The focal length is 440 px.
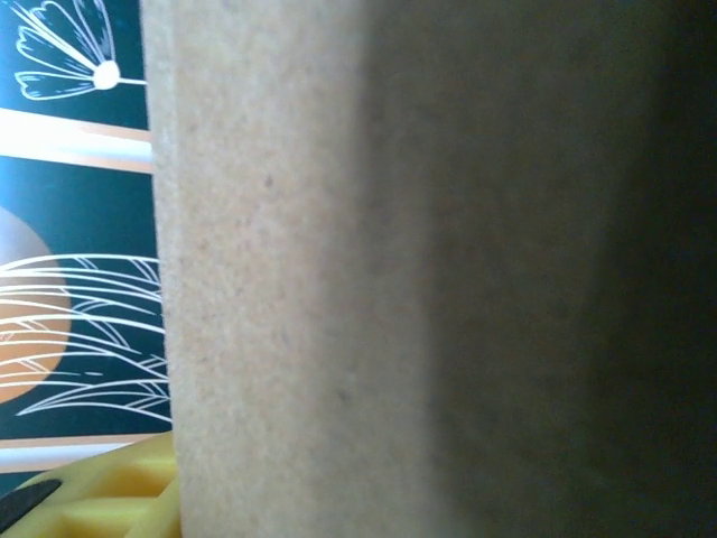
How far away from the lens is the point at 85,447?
1.681 ft

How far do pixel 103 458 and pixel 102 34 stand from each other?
18.93 inches

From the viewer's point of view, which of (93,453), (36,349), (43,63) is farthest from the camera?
(93,453)

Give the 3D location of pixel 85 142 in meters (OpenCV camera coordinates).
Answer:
(-0.271, -0.129, 0.440)

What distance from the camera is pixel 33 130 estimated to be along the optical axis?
0.425 m

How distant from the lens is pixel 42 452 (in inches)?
19.68

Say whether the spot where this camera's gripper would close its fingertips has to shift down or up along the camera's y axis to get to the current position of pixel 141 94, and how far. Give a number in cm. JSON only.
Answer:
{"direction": "up", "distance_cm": 21.2}

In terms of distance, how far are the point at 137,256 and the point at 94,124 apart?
0.452 ft

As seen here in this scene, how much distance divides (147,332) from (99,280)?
76 mm

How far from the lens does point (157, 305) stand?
49.7cm

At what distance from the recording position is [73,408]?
0.498m

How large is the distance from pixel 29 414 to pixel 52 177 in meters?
0.263

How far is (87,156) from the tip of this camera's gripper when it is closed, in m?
0.468

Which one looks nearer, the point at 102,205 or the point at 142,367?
the point at 102,205

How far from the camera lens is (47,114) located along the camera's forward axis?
42.5 cm

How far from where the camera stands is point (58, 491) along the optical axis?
62mm

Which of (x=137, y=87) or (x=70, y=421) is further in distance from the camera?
(x=70, y=421)

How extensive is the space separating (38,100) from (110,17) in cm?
10.5

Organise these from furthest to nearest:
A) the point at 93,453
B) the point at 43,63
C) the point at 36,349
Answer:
the point at 93,453, the point at 36,349, the point at 43,63

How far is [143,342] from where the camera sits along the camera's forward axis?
50.3 centimetres

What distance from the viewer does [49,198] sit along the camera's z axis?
0.443m

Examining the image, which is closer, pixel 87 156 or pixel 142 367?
pixel 87 156

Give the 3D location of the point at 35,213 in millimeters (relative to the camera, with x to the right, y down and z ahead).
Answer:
(-324, -58, 442)

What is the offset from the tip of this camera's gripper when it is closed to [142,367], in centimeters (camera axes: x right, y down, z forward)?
(-24.8, 7.6, 41.5)

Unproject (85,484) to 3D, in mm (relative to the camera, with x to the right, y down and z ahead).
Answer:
(-39, 31, 63)
